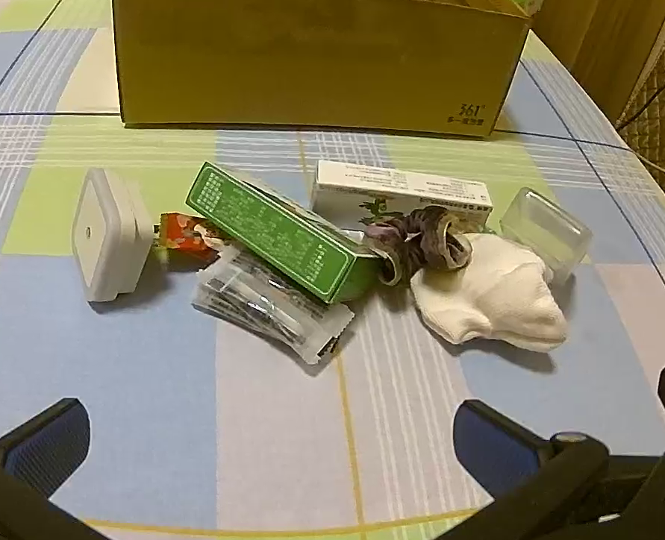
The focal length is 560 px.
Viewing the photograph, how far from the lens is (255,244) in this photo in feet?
1.038

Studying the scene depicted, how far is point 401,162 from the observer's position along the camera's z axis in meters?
0.459

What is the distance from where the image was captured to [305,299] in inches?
12.30

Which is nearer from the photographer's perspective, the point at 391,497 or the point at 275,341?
the point at 391,497

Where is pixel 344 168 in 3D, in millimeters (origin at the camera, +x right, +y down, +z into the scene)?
(9, -69, 377)

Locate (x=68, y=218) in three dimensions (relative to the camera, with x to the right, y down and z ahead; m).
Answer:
(-0.181, -0.036, 0.352)

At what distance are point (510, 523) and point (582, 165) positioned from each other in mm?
513

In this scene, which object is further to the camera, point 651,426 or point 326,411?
point 651,426

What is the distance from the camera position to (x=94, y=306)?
12.18 inches

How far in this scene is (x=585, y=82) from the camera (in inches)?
41.02

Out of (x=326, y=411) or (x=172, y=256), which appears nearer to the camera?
(x=326, y=411)

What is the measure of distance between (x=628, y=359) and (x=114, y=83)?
0.489 m

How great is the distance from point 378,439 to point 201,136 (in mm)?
282

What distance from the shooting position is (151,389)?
282 mm

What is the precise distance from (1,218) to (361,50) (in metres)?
0.297

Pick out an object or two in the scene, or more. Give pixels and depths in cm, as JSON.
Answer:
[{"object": "cardboard box", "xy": [318, 49], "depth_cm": 40.4}]

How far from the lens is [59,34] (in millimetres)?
518

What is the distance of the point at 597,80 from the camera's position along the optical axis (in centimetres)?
104.7
